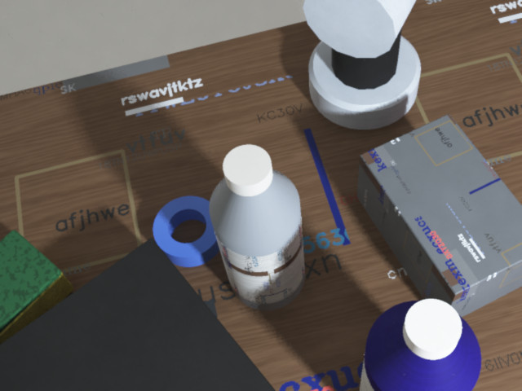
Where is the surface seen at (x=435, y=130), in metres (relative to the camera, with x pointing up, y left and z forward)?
(0.051, -0.136, 0.569)

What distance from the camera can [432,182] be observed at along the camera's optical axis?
546mm

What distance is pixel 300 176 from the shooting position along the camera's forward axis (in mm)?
638

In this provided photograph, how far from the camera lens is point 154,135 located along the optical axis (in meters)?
0.672

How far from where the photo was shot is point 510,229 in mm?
522

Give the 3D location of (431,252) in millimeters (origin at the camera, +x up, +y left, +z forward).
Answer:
(-40, -121, 519)

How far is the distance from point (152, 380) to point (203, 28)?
5.079ft

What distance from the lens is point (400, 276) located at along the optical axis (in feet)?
1.914

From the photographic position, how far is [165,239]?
596 millimetres

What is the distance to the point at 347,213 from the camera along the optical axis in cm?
61.5

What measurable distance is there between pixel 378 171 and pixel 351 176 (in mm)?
79

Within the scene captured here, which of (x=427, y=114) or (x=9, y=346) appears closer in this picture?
(x=9, y=346)

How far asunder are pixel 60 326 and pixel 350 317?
0.220 metres

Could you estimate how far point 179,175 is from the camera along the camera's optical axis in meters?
0.648

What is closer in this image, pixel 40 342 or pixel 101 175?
pixel 40 342

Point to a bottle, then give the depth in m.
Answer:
(421,349), 0.388 m

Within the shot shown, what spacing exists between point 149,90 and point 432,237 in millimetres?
318

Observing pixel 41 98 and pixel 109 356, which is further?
pixel 41 98
